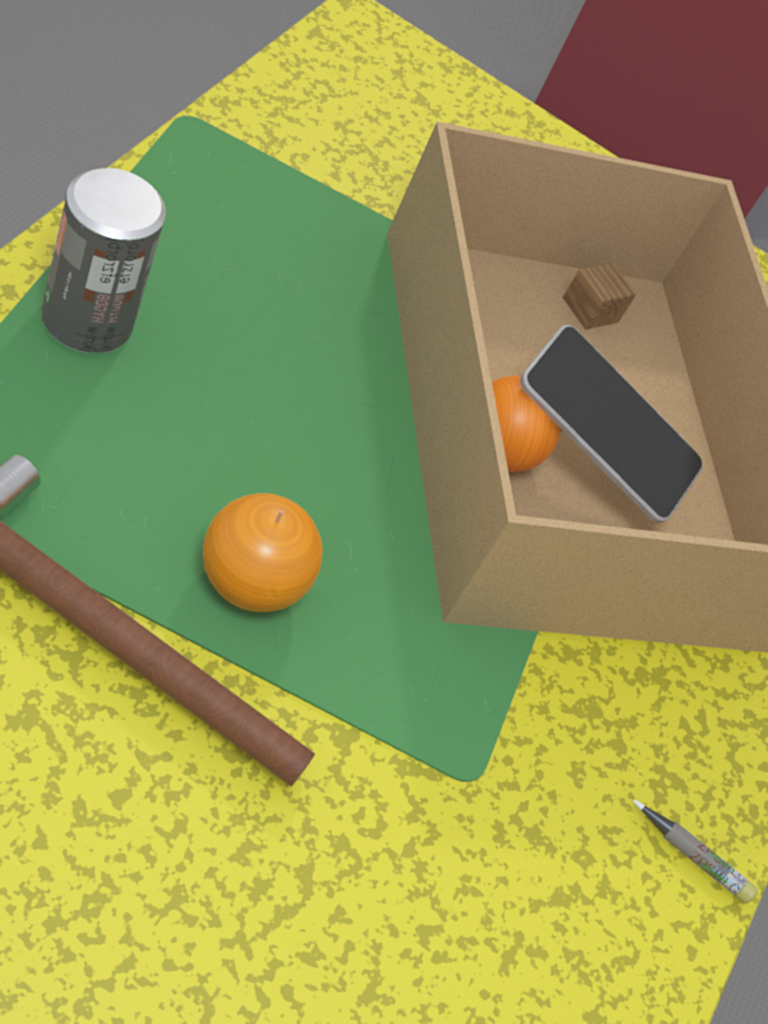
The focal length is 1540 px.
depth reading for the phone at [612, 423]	1.12 m
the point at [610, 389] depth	1.13 m
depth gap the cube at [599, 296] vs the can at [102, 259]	0.24 m
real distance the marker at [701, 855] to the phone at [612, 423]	0.32 m
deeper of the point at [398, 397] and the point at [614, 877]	the point at [398, 397]
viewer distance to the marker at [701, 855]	1.00 m
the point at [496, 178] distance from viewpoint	1.23 m
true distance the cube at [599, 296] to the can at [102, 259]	0.43 m
